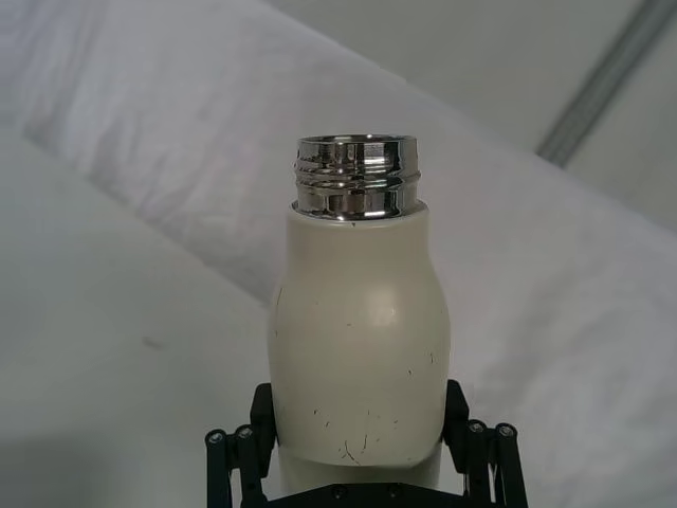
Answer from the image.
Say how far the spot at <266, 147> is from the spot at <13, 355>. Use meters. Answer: 0.350m.
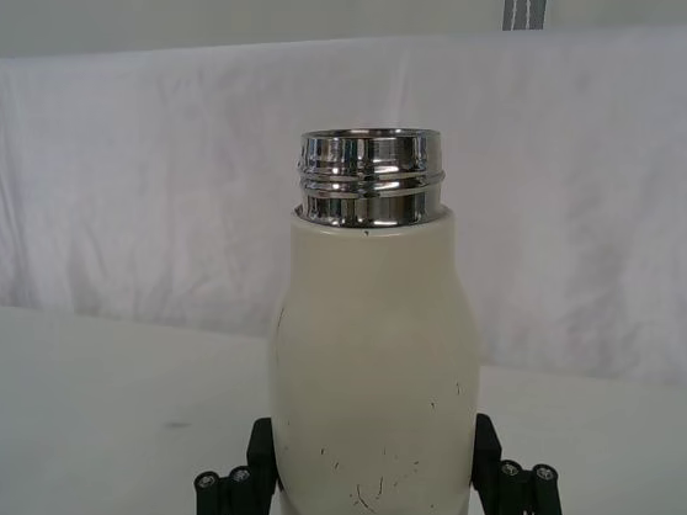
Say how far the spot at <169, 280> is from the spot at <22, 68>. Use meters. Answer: 0.312m.
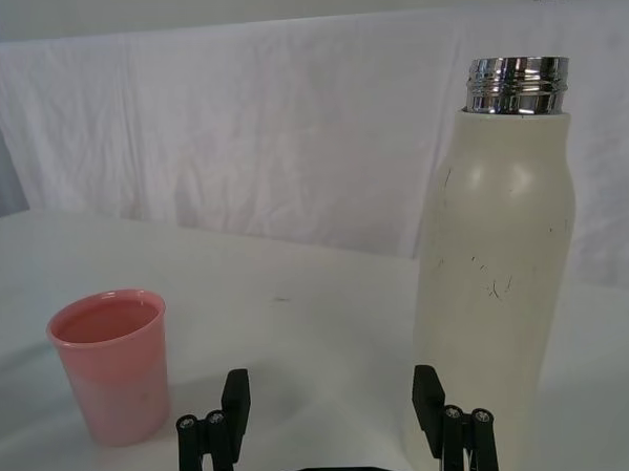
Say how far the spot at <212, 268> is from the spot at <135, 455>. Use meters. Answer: 0.288m.
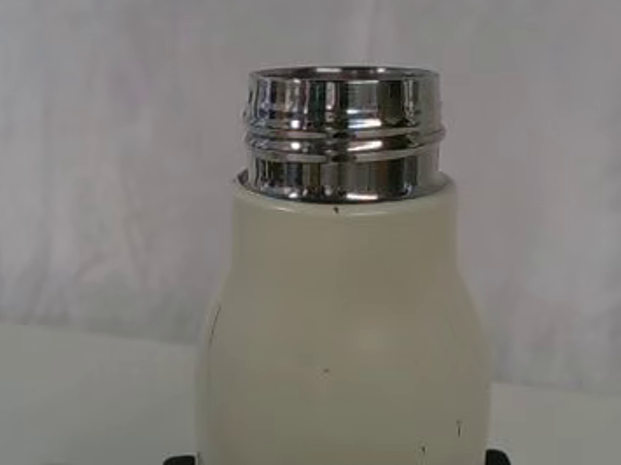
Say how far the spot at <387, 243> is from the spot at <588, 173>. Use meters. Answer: 0.393m.
